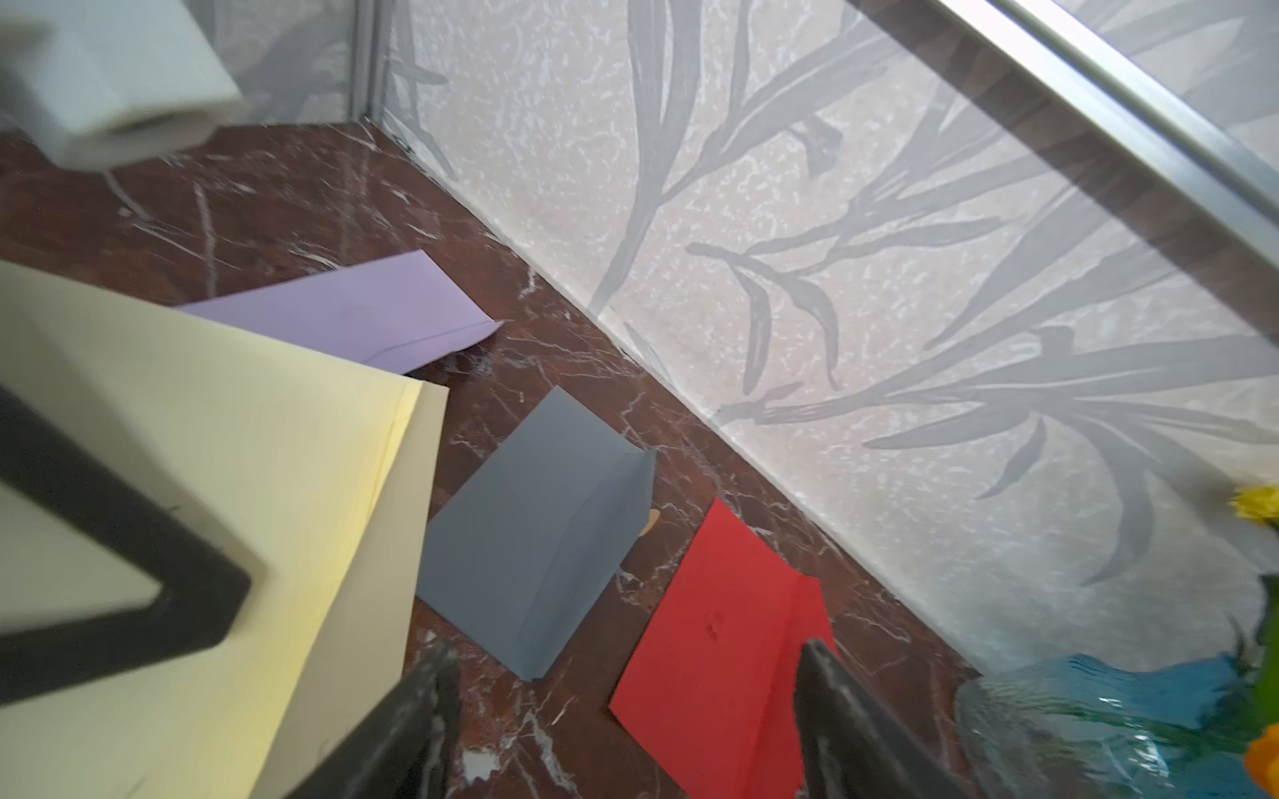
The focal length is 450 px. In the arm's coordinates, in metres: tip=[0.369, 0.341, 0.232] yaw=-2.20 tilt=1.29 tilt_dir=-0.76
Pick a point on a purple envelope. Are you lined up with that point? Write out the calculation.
Purple envelope: pixel (384, 314)
Spot straight below the gripper: (446, 798)
Offset right in the picture ≈ -0.147 m
Offset up in the picture ≈ 0.304 m
Picture right, in the arm's axes = (cos(yaw), sin(yaw)) = (cos(-2.20), sin(-2.20)) = (-0.589, -0.808)
Picture up, in the arm's axes = (-sin(yaw), cos(yaw)) = (0.808, -0.589)
Move = offset right × picture right + offset up × picture up = -0.147 × (-0.589, -0.808) + 0.304 × (0.808, -0.589) = (0.332, -0.060) m
New position = tip + move = (0.369, 0.341) + (0.332, -0.060) = (0.701, 0.281) m
Length of the move = √(0.332² + (-0.060)²) = 0.337 m
Lined up (within 0.02 m)? 0.337 ≥ 0.02, so no
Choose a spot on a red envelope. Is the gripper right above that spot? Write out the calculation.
Red envelope: pixel (703, 694)
Spot straight below the gripper: (446, 798)
Offset right in the picture ≈ 0.170 m
Offset up in the picture ≈ 0.068 m
Picture right, in the arm's axes = (cos(yaw), sin(yaw)) = (cos(-2.20), sin(-2.20)) = (-0.589, -0.808)
Picture up, in the arm's axes = (-sin(yaw), cos(yaw)) = (0.808, -0.589)
Move = offset right × picture right + offset up × picture up = 0.170 × (-0.589, -0.808) + 0.068 × (0.808, -0.589) = (-0.045, -0.177) m
New position = tip + move = (0.369, 0.341) + (-0.045, -0.177) = (0.324, 0.164) m
Length of the move = √((-0.045)² + (-0.177)²) = 0.183 m
Lined up (within 0.02 m)? 0.183 ≥ 0.02, so no
